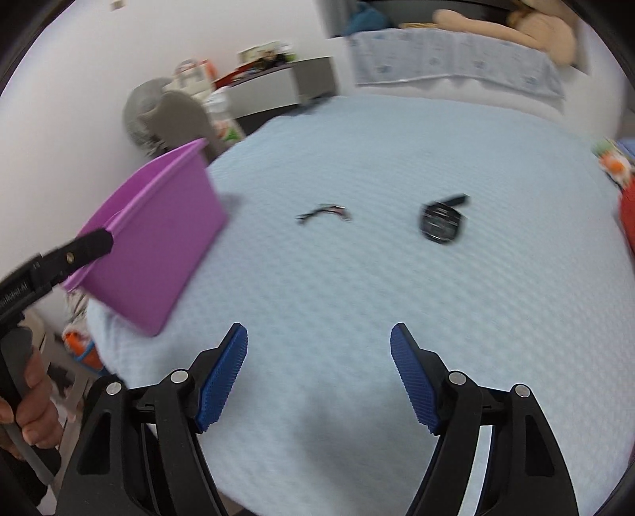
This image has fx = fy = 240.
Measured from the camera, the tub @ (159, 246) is 315 millimeters away.
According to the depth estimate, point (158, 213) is 301 millimeters from the camera.
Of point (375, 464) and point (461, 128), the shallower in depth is point (375, 464).
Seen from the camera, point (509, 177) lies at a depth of 391 millimeters.
